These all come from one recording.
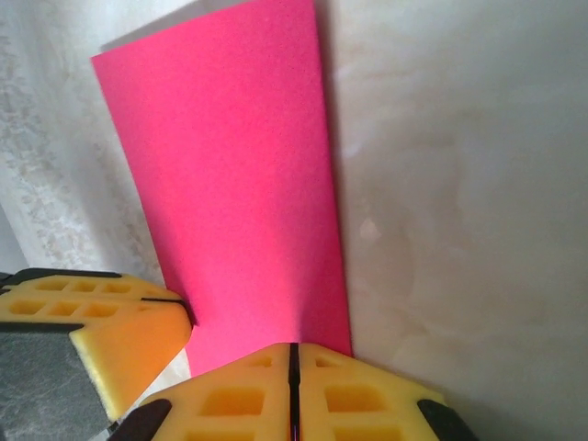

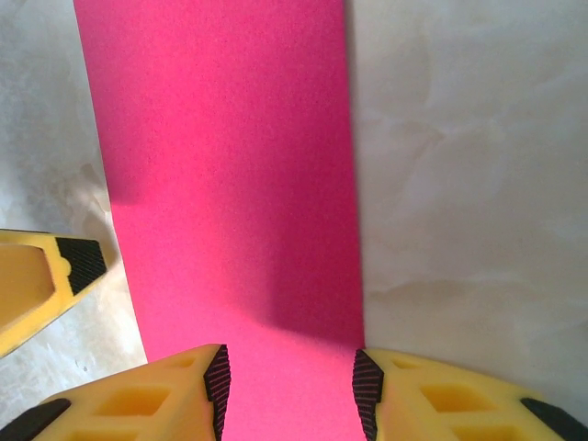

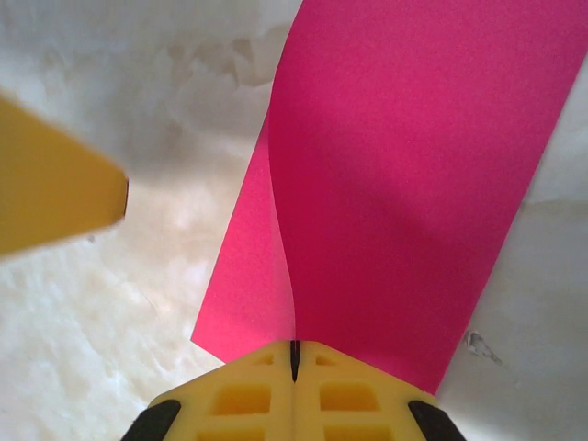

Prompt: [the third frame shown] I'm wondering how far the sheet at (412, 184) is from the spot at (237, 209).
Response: 7.0 centimetres

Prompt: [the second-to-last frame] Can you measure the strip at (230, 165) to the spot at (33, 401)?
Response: 29.9 centimetres

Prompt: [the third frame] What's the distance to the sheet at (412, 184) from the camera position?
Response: 12.1 centimetres

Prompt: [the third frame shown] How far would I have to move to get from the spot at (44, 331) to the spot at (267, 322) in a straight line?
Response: 14.1 centimetres

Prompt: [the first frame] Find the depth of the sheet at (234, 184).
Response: 9.0 centimetres

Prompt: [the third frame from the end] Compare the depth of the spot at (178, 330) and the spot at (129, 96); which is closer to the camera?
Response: the spot at (129, 96)

